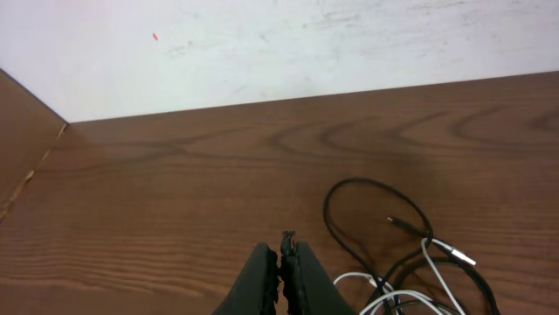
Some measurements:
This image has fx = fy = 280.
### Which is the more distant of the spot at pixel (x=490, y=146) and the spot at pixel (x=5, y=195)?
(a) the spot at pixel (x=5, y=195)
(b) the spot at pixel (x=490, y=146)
a

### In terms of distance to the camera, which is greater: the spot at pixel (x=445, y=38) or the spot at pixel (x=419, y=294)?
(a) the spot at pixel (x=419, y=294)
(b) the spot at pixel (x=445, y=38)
b

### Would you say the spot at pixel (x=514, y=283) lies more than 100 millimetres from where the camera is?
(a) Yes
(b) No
a

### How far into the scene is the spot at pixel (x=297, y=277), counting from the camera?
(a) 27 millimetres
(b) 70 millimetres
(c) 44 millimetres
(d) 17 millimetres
b

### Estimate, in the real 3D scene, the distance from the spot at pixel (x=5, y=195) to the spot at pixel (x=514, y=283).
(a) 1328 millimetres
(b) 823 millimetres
b

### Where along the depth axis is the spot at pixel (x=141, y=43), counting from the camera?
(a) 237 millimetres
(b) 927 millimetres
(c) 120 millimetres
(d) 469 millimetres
d

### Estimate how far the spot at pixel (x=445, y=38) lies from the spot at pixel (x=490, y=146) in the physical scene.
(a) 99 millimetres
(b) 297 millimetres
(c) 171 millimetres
c

